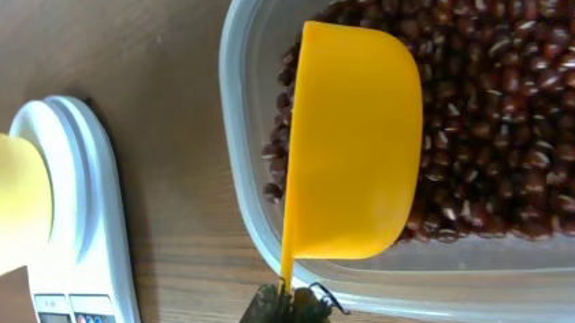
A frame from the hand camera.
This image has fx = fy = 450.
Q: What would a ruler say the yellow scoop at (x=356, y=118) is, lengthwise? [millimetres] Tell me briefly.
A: Looks like 56mm.
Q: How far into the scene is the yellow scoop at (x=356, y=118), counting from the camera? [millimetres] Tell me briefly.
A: Roughly 98mm.
